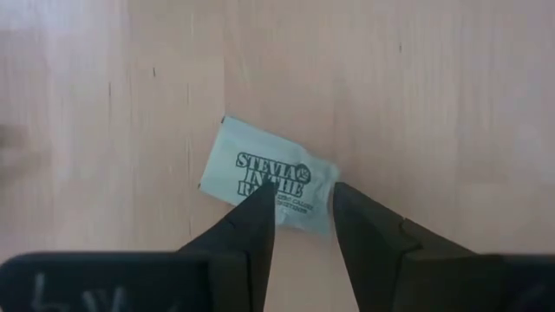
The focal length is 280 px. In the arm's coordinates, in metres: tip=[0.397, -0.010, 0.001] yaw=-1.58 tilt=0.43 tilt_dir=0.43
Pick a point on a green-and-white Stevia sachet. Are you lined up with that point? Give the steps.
Green-and-white Stevia sachet: at (255, 157)
Where the gripper would land: (305, 201)
Gap right in the image: about -0.021 m
Gap up in the image: about 0.019 m
Image right, in the arm's axes = (cos(yaw), sin(yaw)) = (cos(-1.58), sin(-1.58)) = (-0.009, -1.000)
Image up, in the arm's axes = (-sin(yaw), cos(yaw)) = (1.000, -0.009)
Move = gap right * image right + gap up * image up = -0.021 * (-0.009, -1.000) + 0.019 * (1.000, -0.009) = (0.019, 0.021) m
Target = tip + move = (0.397, -0.010) + (0.019, 0.021) = (0.416, 0.011) m
Distance to move = sqrt(0.019^2 + 0.021^2) = 0.028 m
Lined up (within 0.02 m)? 0.028 >= 0.02, so no
